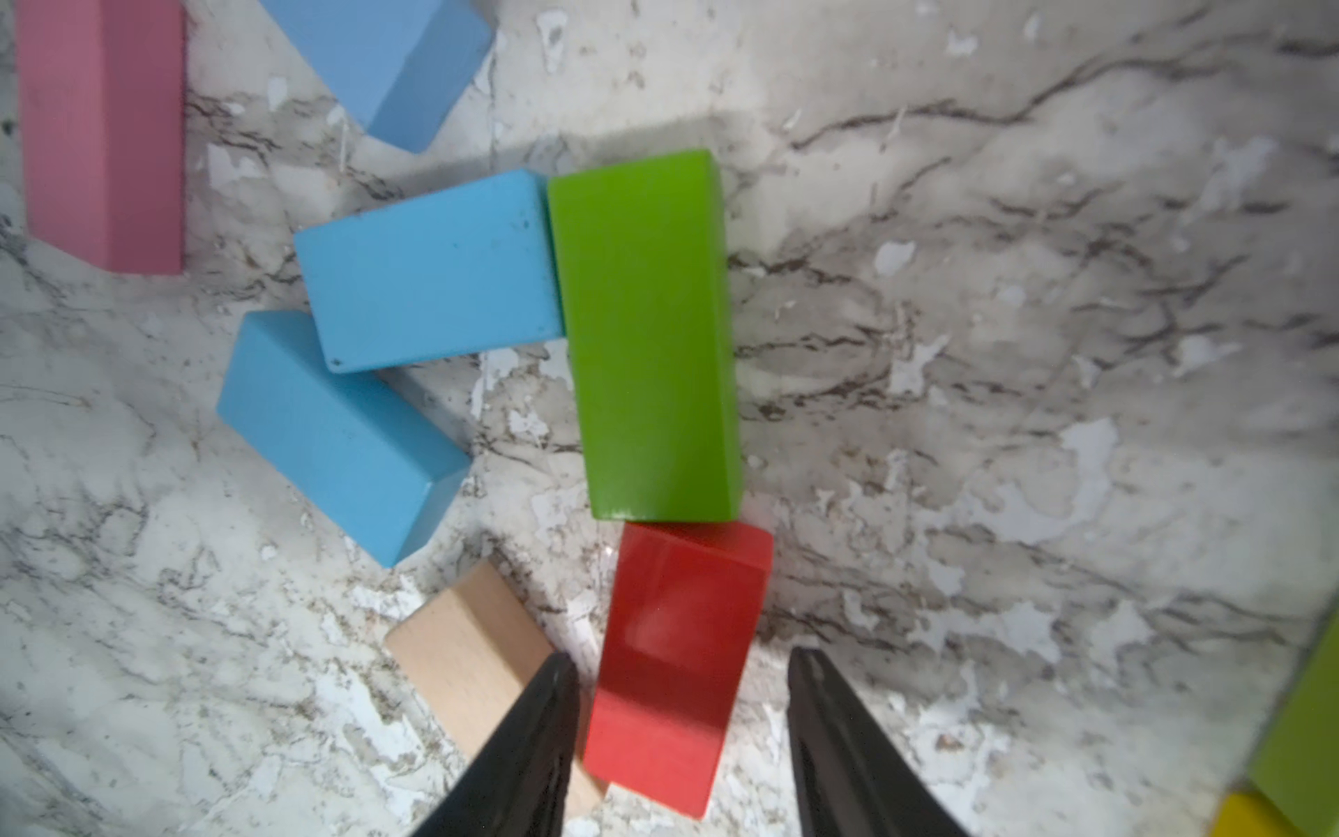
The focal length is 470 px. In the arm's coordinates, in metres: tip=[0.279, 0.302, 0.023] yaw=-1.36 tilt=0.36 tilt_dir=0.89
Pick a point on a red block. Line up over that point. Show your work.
Red block: at (681, 601)
Going straight down, the gripper lands at: (675, 683)
Offset right in the picture ≈ 0.002 m
Offset up in the picture ≈ 0.018 m
Picture right, in the arm's axes = (cos(yaw), sin(yaw)) = (cos(-1.36), sin(-1.36)) = (0.209, -0.978)
Picture up, in the arm's axes = (-sin(yaw), cos(yaw)) = (0.978, 0.209)
Move = offset right · picture right + offset up · picture up = 0.002 · (0.209, -0.978) + 0.018 · (0.978, 0.209) = (0.018, 0.002) m
New position = tip + move = (0.279, 0.302) + (0.018, 0.002) = (0.297, 0.304) m
Distance to move = √(0.018² + 0.002²) = 0.018 m
Lined up already (within 0.02 m)? 0.018 < 0.02, so yes
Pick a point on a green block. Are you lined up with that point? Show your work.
Green block: at (646, 333)
Going straight down, the gripper lands at: (675, 683)
Offset right in the picture ≈ -0.005 m
Offset up in the picture ≈ 0.066 m
Picture right, in the arm's axes = (cos(yaw), sin(yaw)) = (cos(-1.36), sin(-1.36)) = (0.209, -0.978)
Picture up, in the arm's axes = (-sin(yaw), cos(yaw)) = (0.978, 0.209)
Move = offset right · picture right + offset up · picture up = -0.005 · (0.209, -0.978) + 0.066 · (0.978, 0.209) = (0.064, 0.019) m
New position = tip + move = (0.279, 0.302) + (0.064, 0.019) = (0.343, 0.321) m
Distance to move = √(0.064² + 0.019²) = 0.067 m
Lined up (within 0.02 m)? 0.067 ≥ 0.02, so no
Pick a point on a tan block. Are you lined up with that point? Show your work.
Tan block: at (465, 646)
Going straight down, the gripper lands at: (675, 683)
Offset right in the picture ≈ -0.051 m
Offset up in the picture ≈ -0.002 m
Picture right, in the arm's axes = (cos(yaw), sin(yaw)) = (cos(-1.36), sin(-1.36)) = (0.209, -0.978)
Picture up, in the arm's axes = (-sin(yaw), cos(yaw)) = (0.978, 0.209)
Move = offset right · picture right + offset up · picture up = -0.051 · (0.209, -0.978) + (-0.002) · (0.978, 0.209) = (-0.013, 0.049) m
New position = tip + move = (0.279, 0.302) + (-0.013, 0.049) = (0.266, 0.351) m
Distance to move = √((-0.013)² + 0.049²) = 0.051 m
Lined up (within 0.02 m)? 0.051 ≥ 0.02, so no
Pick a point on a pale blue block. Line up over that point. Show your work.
Pale blue block: at (392, 57)
Going straight down, the gripper lands at: (675, 683)
Offset right in the picture ≈ -0.053 m
Offset up in the picture ≈ 0.111 m
Picture right, in the arm's axes = (cos(yaw), sin(yaw)) = (cos(-1.36), sin(-1.36)) = (0.209, -0.978)
Picture up, in the arm's axes = (-sin(yaw), cos(yaw)) = (0.978, 0.209)
Move = offset right · picture right + offset up · picture up = -0.053 · (0.209, -0.978) + 0.111 · (0.978, 0.209) = (0.097, 0.075) m
New position = tip + move = (0.279, 0.302) + (0.097, 0.075) = (0.376, 0.377) m
Distance to move = √(0.097² + 0.075²) = 0.123 m
Lined up already (within 0.02 m)? 0.123 ≥ 0.02, so no
